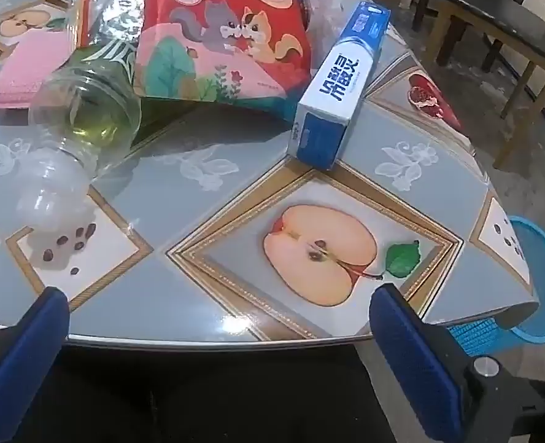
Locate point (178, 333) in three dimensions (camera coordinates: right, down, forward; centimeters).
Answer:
(-4.6, 5.7, 18.0)

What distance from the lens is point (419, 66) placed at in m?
0.360

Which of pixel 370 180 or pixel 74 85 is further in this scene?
pixel 370 180

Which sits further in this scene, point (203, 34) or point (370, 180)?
point (370, 180)

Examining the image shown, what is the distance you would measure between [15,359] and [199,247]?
14.4cm

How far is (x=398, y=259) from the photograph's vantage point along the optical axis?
0.223m

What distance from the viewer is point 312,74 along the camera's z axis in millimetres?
305

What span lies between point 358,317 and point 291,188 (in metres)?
0.092

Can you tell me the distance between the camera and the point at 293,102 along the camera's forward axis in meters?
0.258

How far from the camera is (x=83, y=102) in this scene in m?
0.183

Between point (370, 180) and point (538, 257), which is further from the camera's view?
point (538, 257)

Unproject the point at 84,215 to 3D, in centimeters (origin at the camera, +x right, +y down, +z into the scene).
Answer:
(-11.3, -0.2, 20.8)

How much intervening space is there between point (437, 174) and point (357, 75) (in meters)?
0.094

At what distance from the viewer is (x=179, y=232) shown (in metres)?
0.213

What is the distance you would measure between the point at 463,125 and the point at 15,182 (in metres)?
1.246

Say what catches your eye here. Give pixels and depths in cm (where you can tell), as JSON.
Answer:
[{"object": "clear plastic bottle", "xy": [83, 115]}, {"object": "pink pack", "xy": [29, 72], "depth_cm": 22.4}, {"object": "blue toothpaste box", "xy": [341, 83], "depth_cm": 23.7}, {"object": "red snack bag", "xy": [224, 22], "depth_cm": 23.5}]

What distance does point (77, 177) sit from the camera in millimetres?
175

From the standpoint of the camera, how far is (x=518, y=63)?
1.361 m
